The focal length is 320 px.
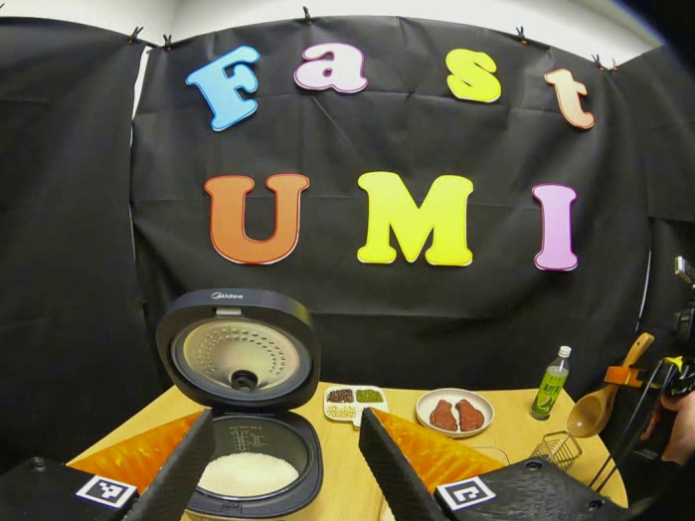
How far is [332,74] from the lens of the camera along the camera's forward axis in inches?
31.83

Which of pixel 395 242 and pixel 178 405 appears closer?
pixel 178 405

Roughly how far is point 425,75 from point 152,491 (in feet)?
3.507

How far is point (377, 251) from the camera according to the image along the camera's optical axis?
87.5cm

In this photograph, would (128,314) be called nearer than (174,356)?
No

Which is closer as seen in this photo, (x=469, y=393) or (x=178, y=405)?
(x=178, y=405)

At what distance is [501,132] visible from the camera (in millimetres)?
793

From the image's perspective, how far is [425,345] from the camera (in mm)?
880

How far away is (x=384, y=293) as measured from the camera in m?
0.882

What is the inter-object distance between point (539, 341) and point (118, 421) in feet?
4.614

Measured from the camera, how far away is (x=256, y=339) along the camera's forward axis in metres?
0.378

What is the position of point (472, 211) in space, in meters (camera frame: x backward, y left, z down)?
(-0.838, -0.356, -0.159)

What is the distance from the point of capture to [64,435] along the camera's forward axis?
50.0cm

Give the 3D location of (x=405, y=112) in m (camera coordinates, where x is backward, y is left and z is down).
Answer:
(-0.815, -0.180, -0.480)

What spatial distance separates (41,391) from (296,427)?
2.495ft

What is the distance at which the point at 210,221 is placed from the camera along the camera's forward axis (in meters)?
0.894

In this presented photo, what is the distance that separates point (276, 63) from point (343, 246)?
70.9 centimetres
